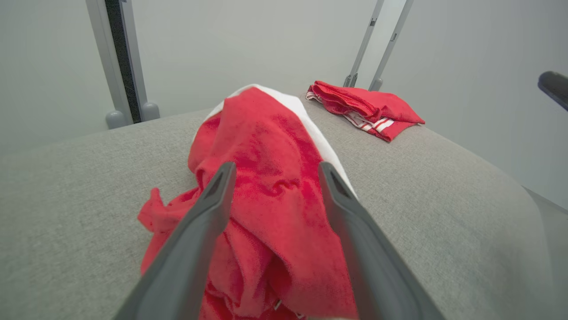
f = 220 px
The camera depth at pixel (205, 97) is 668 mm.
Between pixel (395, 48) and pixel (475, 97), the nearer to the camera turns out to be pixel (475, 97).
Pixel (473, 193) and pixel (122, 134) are 477 mm apart.
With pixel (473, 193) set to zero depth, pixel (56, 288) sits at -176 mm.
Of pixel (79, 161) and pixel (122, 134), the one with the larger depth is pixel (122, 134).
